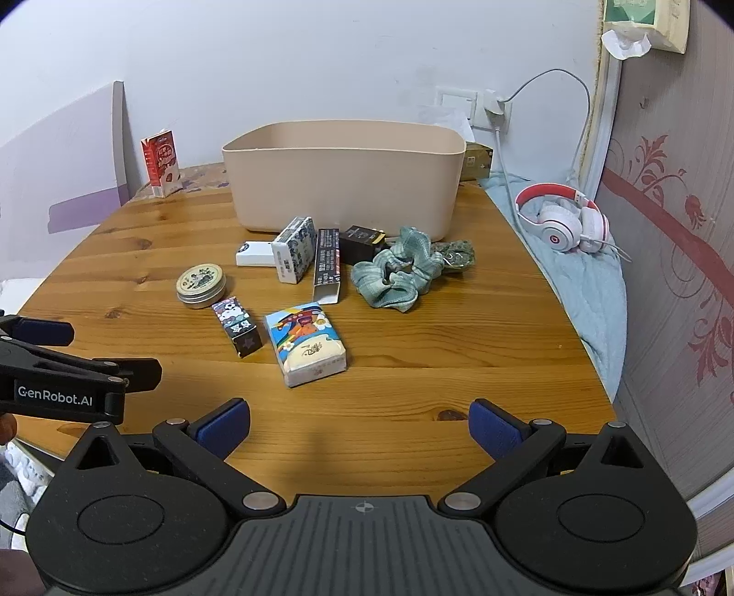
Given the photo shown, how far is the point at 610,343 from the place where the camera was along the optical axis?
496 mm

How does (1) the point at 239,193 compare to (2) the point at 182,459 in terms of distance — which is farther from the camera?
(1) the point at 239,193

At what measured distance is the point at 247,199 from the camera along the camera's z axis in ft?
1.26

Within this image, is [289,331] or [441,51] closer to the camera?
[289,331]

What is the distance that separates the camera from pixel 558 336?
290 millimetres

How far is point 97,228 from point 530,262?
739mm

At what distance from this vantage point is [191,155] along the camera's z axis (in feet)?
2.36

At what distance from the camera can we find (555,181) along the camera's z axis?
73.0 centimetres

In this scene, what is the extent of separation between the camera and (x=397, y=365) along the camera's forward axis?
0.27 meters

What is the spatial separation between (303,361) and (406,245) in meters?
0.15

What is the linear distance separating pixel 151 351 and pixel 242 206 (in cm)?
21.9

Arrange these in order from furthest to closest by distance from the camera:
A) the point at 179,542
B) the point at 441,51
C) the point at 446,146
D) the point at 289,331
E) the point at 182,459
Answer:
the point at 441,51
the point at 446,146
the point at 289,331
the point at 182,459
the point at 179,542

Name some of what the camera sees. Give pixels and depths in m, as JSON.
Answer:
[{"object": "beige bin", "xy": [344, 184], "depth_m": 0.350}, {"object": "tissue pack", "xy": [306, 344], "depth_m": 0.250}]

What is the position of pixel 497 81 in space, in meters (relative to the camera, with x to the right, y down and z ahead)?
(0.293, -0.536, 0.584)

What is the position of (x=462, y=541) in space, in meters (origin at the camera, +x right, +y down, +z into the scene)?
(0.016, 0.036, 0.046)

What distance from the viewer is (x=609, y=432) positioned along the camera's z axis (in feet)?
0.24

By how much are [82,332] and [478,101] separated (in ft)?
2.72

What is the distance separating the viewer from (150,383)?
167mm
